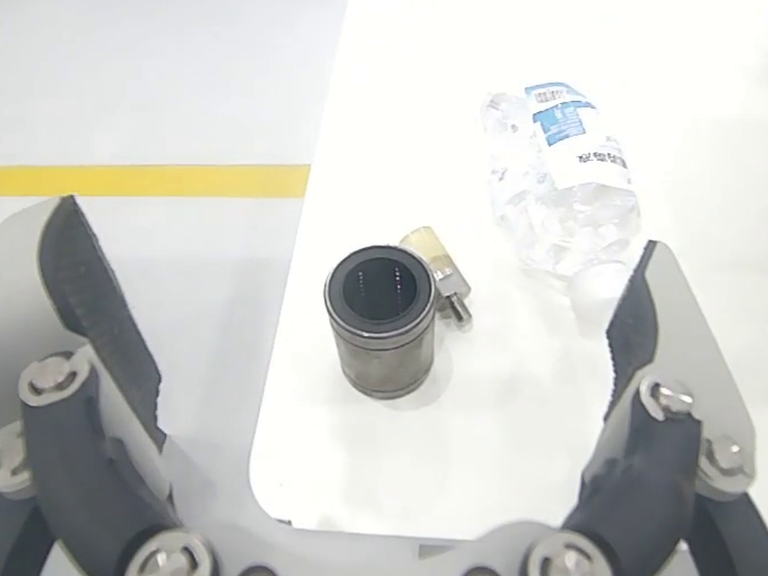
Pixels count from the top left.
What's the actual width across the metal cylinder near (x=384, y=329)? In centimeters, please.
4.7 centimeters
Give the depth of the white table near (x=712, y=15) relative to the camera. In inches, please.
19.9 inches
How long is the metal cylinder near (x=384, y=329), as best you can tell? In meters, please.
0.079 meters
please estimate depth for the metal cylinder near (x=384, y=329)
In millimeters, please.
236 millimeters
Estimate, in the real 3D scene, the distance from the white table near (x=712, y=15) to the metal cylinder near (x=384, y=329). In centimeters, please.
48.0 centimeters
